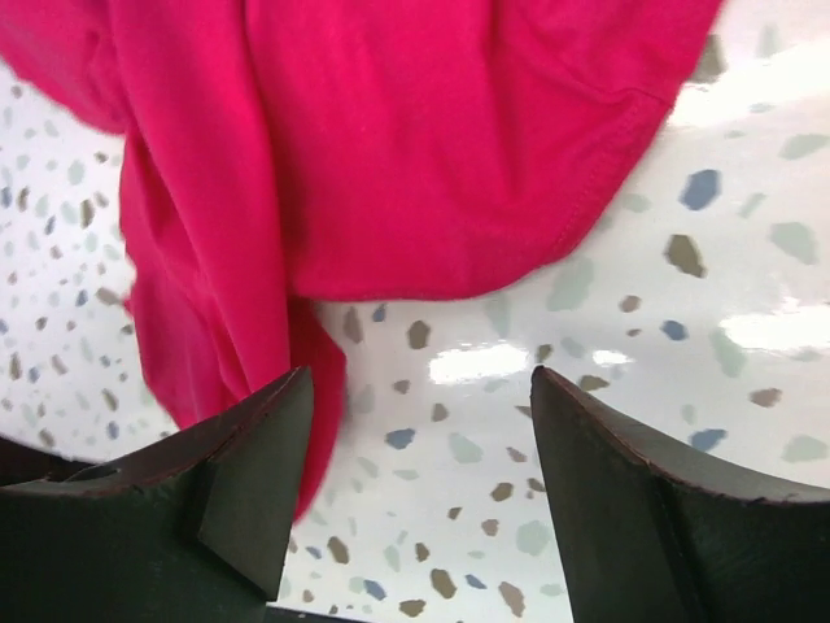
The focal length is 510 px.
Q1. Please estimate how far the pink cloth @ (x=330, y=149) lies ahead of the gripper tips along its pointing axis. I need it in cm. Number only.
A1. 13.9

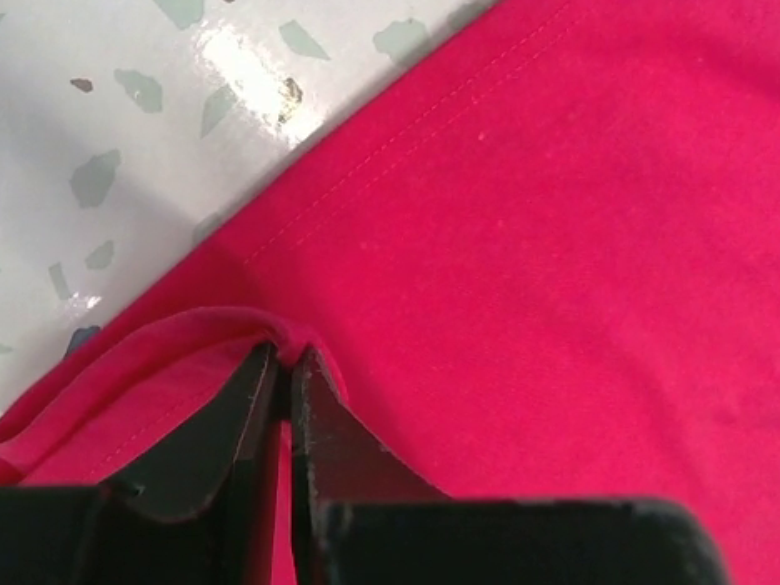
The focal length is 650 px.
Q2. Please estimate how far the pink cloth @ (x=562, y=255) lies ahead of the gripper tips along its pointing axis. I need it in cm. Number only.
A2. 6.3

